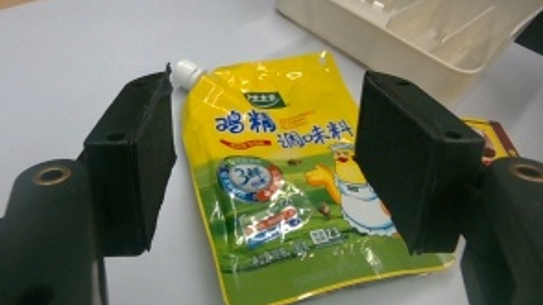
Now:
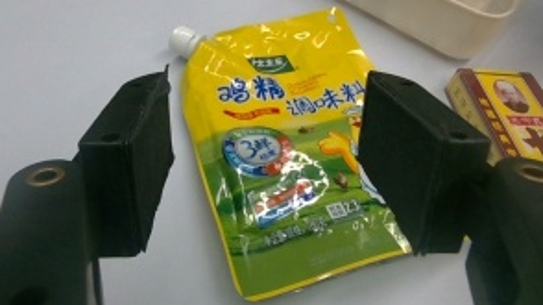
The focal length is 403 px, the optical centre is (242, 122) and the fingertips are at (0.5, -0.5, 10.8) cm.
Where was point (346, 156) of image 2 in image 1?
[329, 187]
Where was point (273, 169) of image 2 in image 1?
[263, 196]
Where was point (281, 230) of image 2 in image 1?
[268, 251]
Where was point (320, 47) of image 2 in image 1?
[310, 86]
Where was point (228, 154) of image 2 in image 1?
[222, 180]
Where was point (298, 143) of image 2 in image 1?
[287, 173]
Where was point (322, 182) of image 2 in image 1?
[307, 210]
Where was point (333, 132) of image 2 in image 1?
[319, 165]
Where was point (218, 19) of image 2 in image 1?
[218, 56]
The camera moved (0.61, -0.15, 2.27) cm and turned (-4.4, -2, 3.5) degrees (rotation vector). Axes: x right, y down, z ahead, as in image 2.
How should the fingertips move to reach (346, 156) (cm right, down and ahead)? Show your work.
In image 1: (329, 187)
Lens distortion: small
Without the rotation = (329, 187) rotated by (4.4, 2, -3.5) degrees = (346, 150)
Parallax in y = 150 - 156 = -6 px, too small to triangulate
Depth by eye: about 23.0 cm
Right of the camera = (x - centre x) * depth / focal length = (346 - 242) * 23.0 / 403 = 5.9 cm
Down from the camera = (y - centre y) * depth / focal length = (156 - 122) * 23.0 / 403 = 1.9 cm
From the fingertips = (right, down, depth) - fingertips = (5.9, 1.9, 23.0) - (0.5, -0.5, 10.8) = (5.4, 2.4, 12.2) cm
Between the fingers? no
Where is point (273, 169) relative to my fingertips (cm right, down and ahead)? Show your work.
In image 1: (263, 196)
Lens distortion: small
Without the rotation = (263, 196) rotated by (4.4, 2, -3.5) degrees = (280, 163)
Parallax in x = 280 - 273 = 7 px, too small to triangulate
Depth by eye: about 22.3 cm
Right of the camera = (x - centre x) * depth / focal length = (273 - 242) * 22.3 / 403 = 1.7 cm
Down from the camera = (y - centre y) * depth / focal length = (169 - 122) * 22.3 / 403 = 2.6 cm
From the fingertips = (right, down, depth) - fingertips = (1.7, 2.6, 22.3) - (0.5, -0.5, 10.8) = (1.2, 3.1, 11.5) cm
Between the fingers? no
